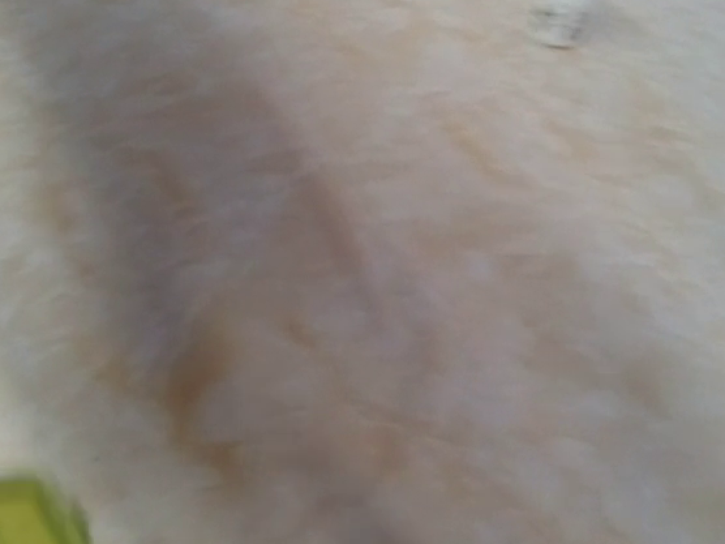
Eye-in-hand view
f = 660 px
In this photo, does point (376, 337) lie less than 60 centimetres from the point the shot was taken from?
Yes.
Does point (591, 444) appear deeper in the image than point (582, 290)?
No.
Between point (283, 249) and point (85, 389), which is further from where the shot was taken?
point (283, 249)
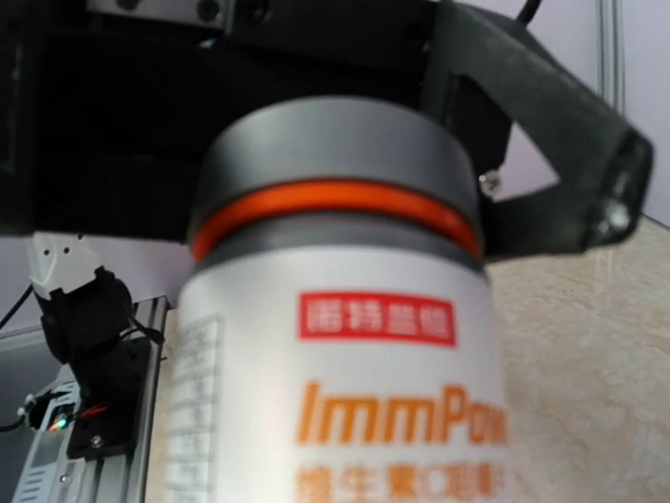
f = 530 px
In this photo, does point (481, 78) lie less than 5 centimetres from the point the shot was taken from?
No.
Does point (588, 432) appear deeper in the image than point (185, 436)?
Yes.
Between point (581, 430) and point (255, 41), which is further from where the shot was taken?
point (581, 430)
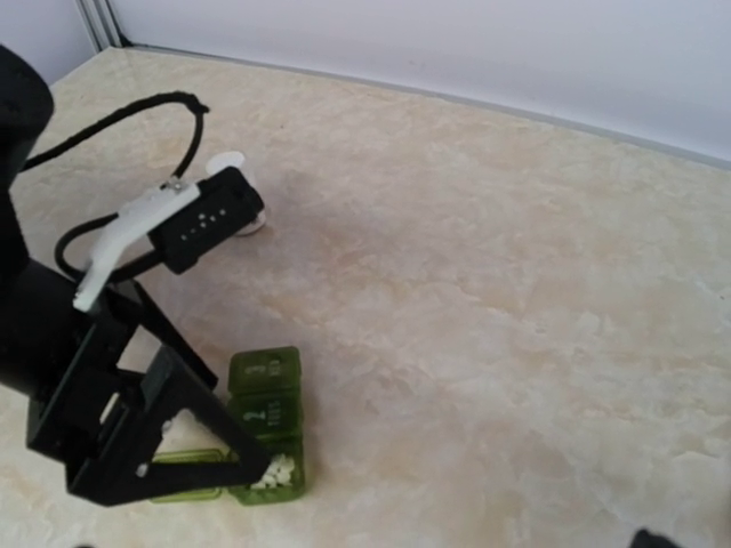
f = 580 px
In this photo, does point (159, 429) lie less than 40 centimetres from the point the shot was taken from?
Yes.
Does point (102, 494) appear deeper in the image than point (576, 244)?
No.
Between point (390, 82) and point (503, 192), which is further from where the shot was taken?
point (390, 82)
